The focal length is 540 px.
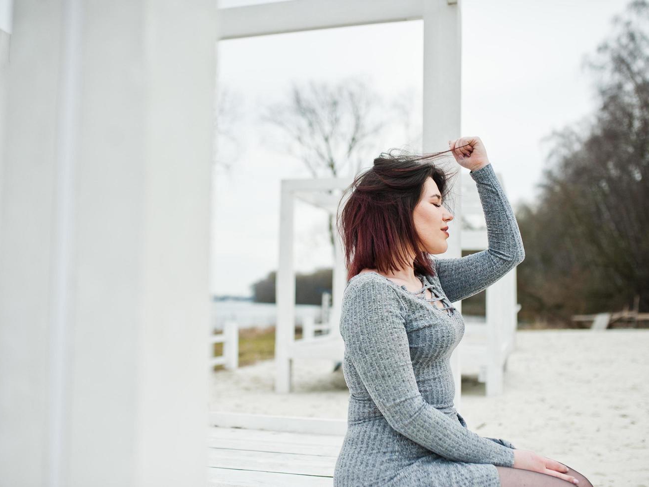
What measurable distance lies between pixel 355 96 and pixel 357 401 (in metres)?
8.22

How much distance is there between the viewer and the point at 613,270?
1473cm

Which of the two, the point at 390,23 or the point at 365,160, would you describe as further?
the point at 365,160

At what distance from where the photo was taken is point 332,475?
218 cm

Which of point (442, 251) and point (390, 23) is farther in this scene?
point (390, 23)

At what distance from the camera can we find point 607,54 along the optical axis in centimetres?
1385

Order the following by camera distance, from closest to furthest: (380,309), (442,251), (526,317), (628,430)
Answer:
1. (380,309)
2. (442,251)
3. (628,430)
4. (526,317)

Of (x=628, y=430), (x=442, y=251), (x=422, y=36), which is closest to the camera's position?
(x=442, y=251)

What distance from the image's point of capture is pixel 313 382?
650 cm

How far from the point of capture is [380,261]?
1285mm

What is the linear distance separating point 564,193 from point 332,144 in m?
9.34

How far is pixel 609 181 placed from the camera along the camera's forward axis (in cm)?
1467

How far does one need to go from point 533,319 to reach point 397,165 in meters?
15.5

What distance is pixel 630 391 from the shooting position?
17.2 feet

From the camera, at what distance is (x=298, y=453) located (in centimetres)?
255

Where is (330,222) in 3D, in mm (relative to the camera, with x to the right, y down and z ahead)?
(95, -302, 7805)

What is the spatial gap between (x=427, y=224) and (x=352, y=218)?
18 centimetres

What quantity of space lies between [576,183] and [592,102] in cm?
226

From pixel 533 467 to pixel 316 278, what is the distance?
9116 mm

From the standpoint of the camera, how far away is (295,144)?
926 centimetres

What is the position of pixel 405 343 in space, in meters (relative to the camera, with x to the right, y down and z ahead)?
(0.16, 0.20, 1.09)

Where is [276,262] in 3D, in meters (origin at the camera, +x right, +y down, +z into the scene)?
(-1.02, 0.41, 11.64)

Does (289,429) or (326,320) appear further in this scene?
(326,320)
